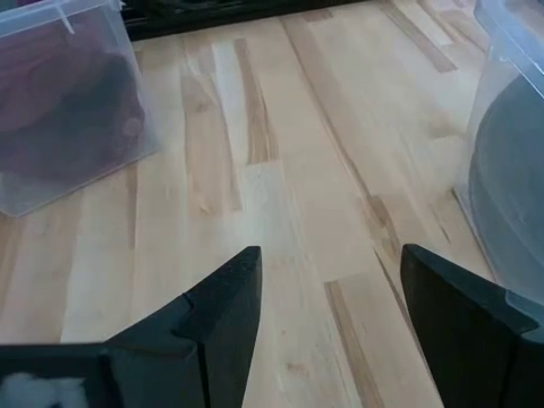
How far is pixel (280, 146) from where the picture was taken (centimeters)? Approximately 34.9 cm.
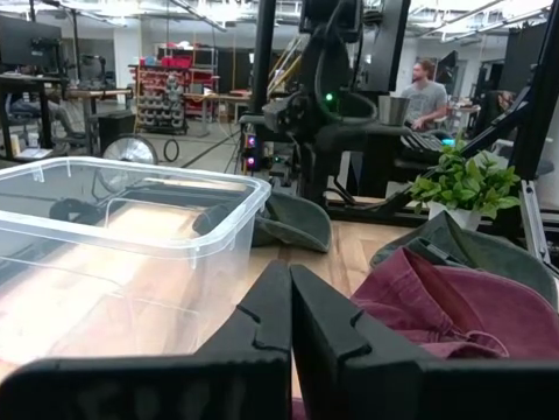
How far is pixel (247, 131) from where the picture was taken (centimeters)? Approximately 111.3 cm.
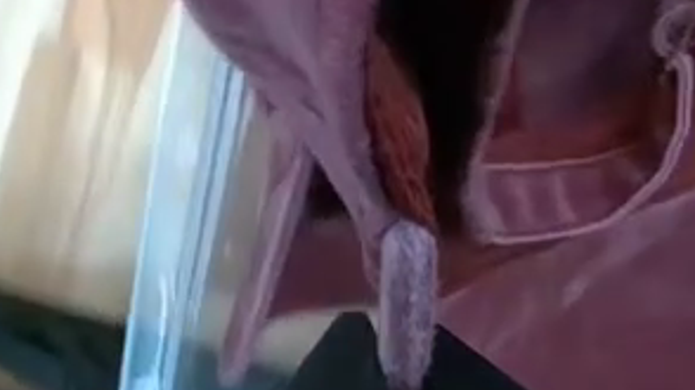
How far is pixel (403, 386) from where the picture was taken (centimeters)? Approximately 9.1 cm.
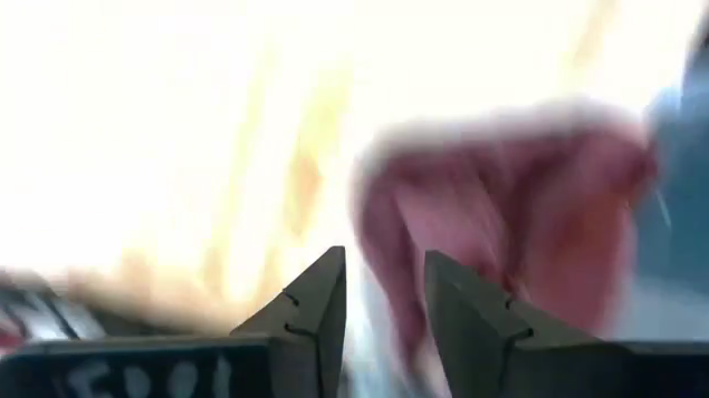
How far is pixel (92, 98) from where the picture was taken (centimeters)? Approximately 27.5 cm.
